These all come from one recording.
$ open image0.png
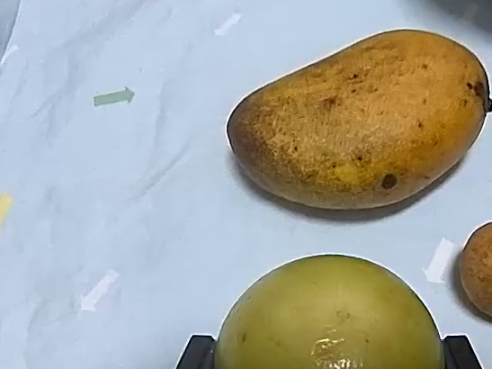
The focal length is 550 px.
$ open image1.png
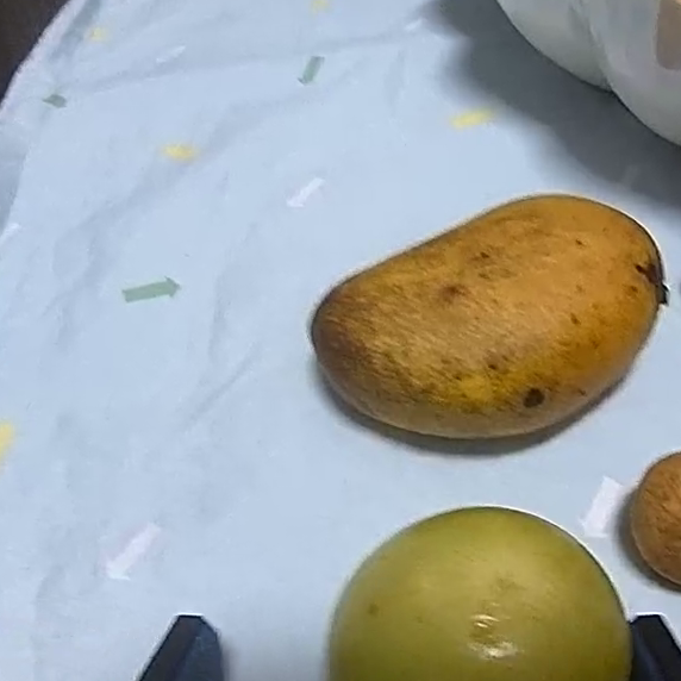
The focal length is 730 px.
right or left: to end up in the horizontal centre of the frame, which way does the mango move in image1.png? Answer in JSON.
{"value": "left"}
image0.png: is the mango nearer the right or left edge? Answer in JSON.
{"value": "right"}
